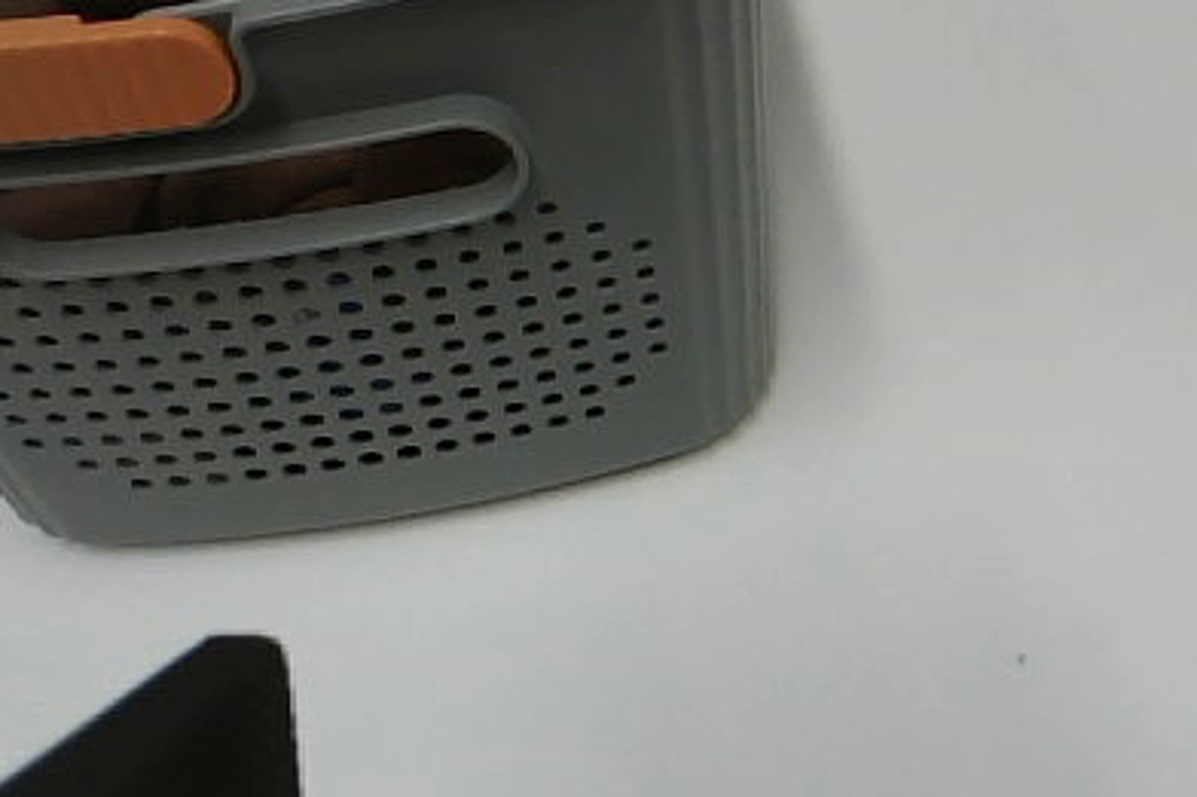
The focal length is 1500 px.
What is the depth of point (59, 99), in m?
0.294
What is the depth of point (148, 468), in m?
0.406
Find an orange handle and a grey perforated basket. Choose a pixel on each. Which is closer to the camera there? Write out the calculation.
Orange handle: at (29, 80), depth ≈ 29.0 cm
Grey perforated basket: at (557, 319), depth ≈ 38.7 cm
Compare the depths: 29.0 < 38.7
Closer: orange handle
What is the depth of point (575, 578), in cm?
43.1
